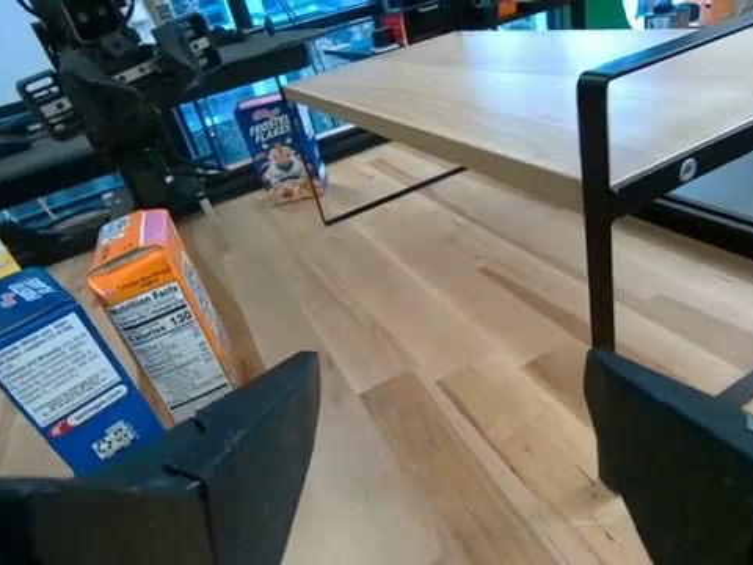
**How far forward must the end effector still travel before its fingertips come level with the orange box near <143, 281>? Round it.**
about 14 cm

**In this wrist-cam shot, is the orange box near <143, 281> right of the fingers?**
no

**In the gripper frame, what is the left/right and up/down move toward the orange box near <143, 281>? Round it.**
left 14 cm / down 3 cm

